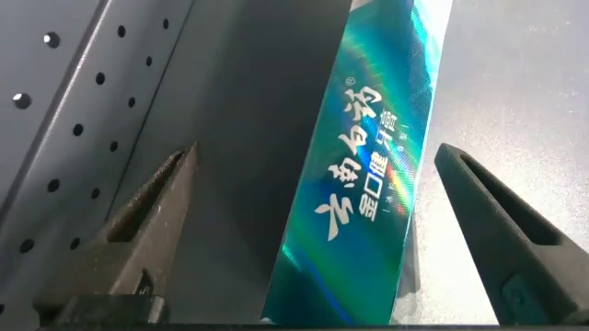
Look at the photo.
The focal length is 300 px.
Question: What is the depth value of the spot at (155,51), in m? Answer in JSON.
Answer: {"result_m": 0.159}

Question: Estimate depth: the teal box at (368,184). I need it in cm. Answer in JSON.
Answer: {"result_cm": 9.6}

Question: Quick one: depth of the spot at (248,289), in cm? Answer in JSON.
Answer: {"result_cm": 13.8}

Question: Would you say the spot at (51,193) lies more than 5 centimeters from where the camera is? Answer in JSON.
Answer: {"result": true}

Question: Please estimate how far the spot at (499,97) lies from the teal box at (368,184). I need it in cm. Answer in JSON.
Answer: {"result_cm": 10.3}

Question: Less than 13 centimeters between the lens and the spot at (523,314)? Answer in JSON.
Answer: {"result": true}

